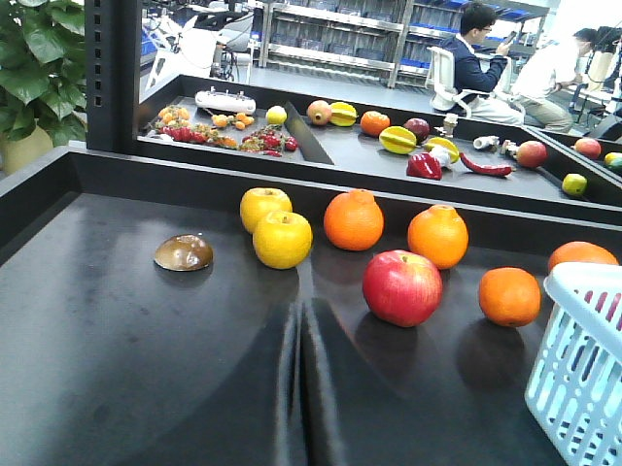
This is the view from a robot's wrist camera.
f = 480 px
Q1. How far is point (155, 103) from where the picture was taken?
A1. I'd say 126.3 cm.

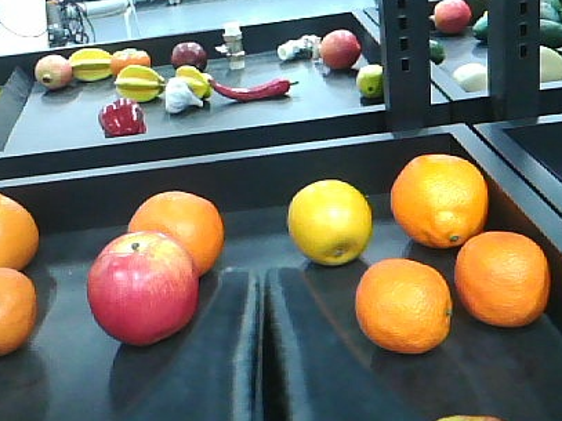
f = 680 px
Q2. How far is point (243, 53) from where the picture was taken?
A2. I'd say 156.8 cm.

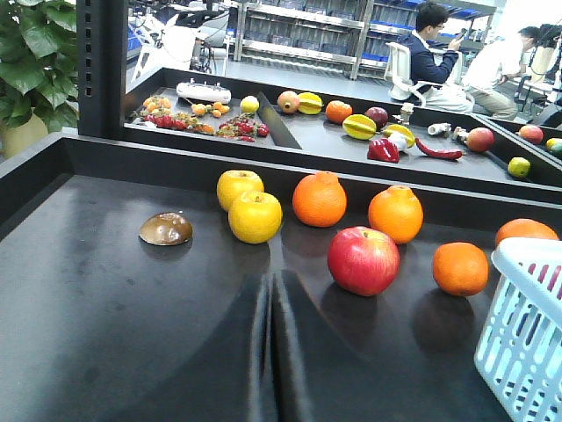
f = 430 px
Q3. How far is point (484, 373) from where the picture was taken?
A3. I'd say 48.2 cm.

